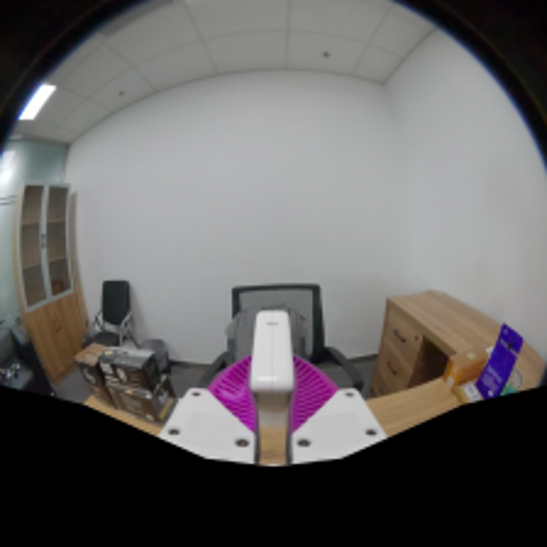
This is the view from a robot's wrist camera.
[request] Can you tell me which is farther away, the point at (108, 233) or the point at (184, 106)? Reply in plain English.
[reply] Of the point at (108, 233) and the point at (184, 106), the camera is farther from the point at (108, 233).
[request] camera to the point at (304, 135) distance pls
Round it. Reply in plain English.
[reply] The estimated depth of the point at (304, 135) from the camera is 4 feet.
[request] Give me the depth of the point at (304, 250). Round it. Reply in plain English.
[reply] From the viewpoint of this photo, the point at (304, 250) is 5 feet away.
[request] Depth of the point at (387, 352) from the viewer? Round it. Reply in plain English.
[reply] The distance from the camera to the point at (387, 352) is 3 feet.
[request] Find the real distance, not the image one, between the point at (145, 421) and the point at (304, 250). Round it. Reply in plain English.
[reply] The real-world distance between the point at (145, 421) and the point at (304, 250) is approximately 4 feet.
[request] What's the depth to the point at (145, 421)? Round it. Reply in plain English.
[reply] Along the camera's viewing axis, the point at (145, 421) is 1 foot out.
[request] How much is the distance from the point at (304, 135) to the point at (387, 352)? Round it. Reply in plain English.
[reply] In the real scene, the point at (304, 135) and the point at (387, 352) are separated by 5 feet, point to point.
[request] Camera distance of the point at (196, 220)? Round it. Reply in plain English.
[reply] The depth at the point at (196, 220) is 5 feet.
